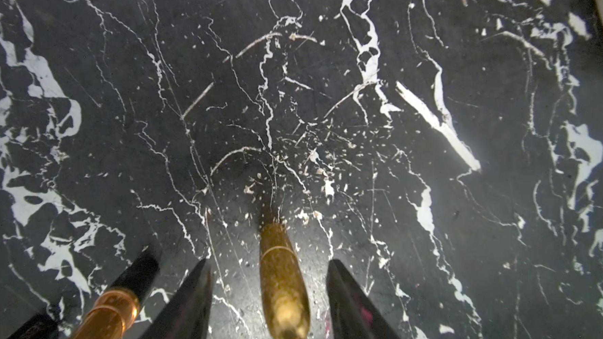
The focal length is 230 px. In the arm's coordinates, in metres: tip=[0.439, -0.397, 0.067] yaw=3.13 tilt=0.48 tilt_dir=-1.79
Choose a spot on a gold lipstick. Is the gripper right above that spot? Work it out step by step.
Gold lipstick: pixel (283, 282)
Going straight down, the gripper lands at: (273, 272)
Gap right in the picture ≈ 0.003 m
Gap up in the picture ≈ 0.001 m
Picture right, in the arm's axes = (cos(yaw), sin(yaw)) = (cos(3.13), sin(3.13)) = (-1.000, 0.012)
Picture up, in the arm's axes = (-sin(yaw), cos(yaw)) = (-0.012, -1.000)
Move = gap right · picture right + gap up · picture up = 0.003 · (-1.000, 0.012) + 0.001 · (-0.012, -1.000) = (-0.003, -0.001) m
New position = tip + move = (0.439, -0.397) + (-0.003, -0.001) = (0.436, -0.398) m
Distance to move = √((-0.003)² + (-0.001)²) = 0.003 m
Lined up (within 0.02 m)? 0.003 < 0.02, so yes
